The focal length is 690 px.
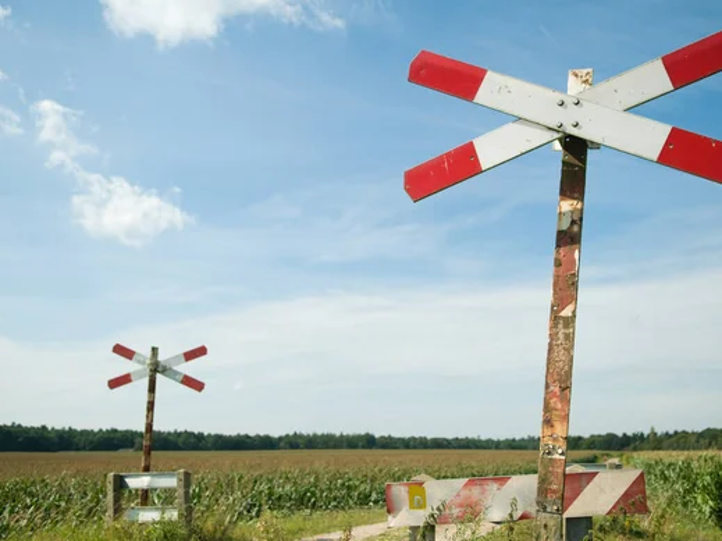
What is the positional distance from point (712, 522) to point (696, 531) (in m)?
2.47

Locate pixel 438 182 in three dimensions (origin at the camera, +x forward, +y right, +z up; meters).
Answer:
(3.76, 0.42, 0.48)

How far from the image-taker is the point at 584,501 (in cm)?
492

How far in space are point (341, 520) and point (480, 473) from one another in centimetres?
1814

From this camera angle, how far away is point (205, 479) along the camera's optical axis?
1886 cm

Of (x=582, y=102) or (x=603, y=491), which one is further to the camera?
(x=603, y=491)

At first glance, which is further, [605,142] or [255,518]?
[255,518]

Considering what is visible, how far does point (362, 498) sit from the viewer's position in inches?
837

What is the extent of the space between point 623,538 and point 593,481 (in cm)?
142

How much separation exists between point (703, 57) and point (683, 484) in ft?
50.5

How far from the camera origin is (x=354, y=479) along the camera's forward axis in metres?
21.7

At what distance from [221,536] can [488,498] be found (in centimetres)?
463

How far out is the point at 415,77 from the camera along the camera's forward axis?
12.9ft

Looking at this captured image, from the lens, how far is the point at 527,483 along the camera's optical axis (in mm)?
4650

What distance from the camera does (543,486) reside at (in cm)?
346

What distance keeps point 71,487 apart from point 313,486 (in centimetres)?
687

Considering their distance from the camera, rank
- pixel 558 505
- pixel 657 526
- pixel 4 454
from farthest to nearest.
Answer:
pixel 4 454
pixel 657 526
pixel 558 505

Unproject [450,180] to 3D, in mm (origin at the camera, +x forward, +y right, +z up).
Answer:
(3743, 483, 490)

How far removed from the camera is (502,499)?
15.4 ft

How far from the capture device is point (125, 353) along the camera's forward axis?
12.3 metres

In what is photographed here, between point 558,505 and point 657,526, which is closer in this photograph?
point 558,505

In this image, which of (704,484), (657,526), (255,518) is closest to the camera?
(657,526)

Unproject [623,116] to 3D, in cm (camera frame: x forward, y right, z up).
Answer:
(355, 136, 80)
